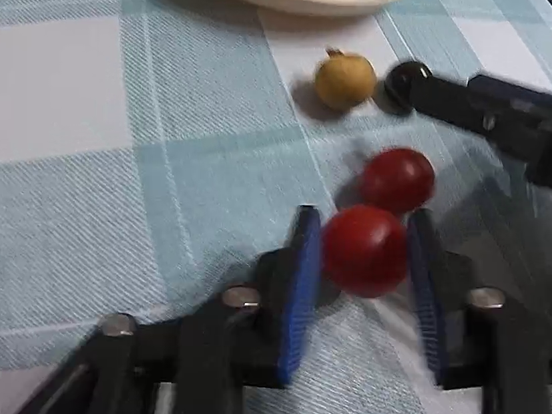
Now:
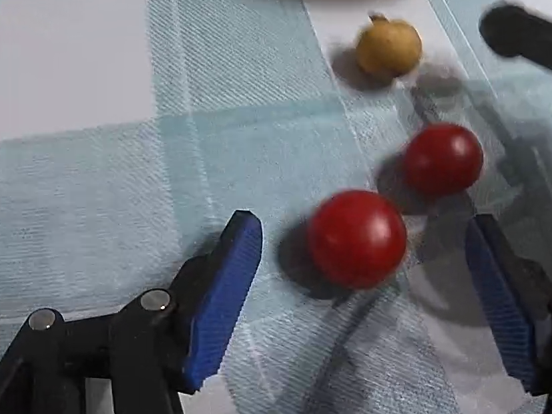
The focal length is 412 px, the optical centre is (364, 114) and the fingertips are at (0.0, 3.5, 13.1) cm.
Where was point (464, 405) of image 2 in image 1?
[430, 410]
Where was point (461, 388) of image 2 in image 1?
[425, 394]
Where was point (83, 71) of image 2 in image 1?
[63, 101]
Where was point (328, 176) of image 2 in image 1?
[290, 199]
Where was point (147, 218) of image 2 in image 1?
[125, 238]
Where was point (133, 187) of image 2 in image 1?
[112, 210]
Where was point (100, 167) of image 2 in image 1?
[80, 190]
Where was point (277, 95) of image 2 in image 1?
[242, 125]
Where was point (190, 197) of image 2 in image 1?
[164, 218]
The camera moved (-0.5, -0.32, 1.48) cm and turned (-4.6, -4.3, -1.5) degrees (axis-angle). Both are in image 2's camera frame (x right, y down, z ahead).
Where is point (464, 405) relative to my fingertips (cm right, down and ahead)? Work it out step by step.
In image 1: (430, 410)
Lens distortion: large, but it has little effect on this depth
Corrected for the turn = (430, 410) rotated by (4.6, 4.3, 1.5) degrees = (451, 368)
Parallax in y = 368 - 405 = -37 px
Pixels from centre = 368 - 114 = 254 px
Depth = (focal length × move down - pixels from centre × move ahead) / parallax = (412 × (-0.32) - 254 × 1.48) / (-37) = (-131.84 - 375.92) / (-37) = -507.76 / (-37) = 13.7 cm
Right of the camera ≈ 4.2 cm
Down from the camera ≈ 12.3 cm
Offset = (right, down, depth) - fingertips = (4.2, 12.3, 13.7) - (0.0, 3.5, 13.1) = (4.2, 8.8, 0.6) cm
Would the fingertips close on that exact spot? no
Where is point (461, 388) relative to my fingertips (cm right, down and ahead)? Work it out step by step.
In image 1: (425, 394)
Lens distortion: large, but it has little effect on this depth
Corrected for the turn = (425, 394) rotated by (4.6, 4.3, 1.5) degrees = (446, 353)
Parallax in y = 353 - 388 = -35 px
Pixels from centre = 353 - 114 = 239 px
Depth = (focal length × move down - pixels from centre × move ahead) / parallax = (412 × (-0.32) - 239 × 1.48) / (-35) = (-131.84 - 353.72) / (-35) = -485.56 / (-35) = 13.9 cm
Right of the camera ≈ 4.0 cm
Down from the camera ≈ 11.4 cm
Offset = (right, down, depth) - fingertips = (4.0, 11.4, 13.9) - (0.0, 3.5, 13.1) = (4.0, 7.9, 0.8) cm
Would the fingertips close on that exact spot? no
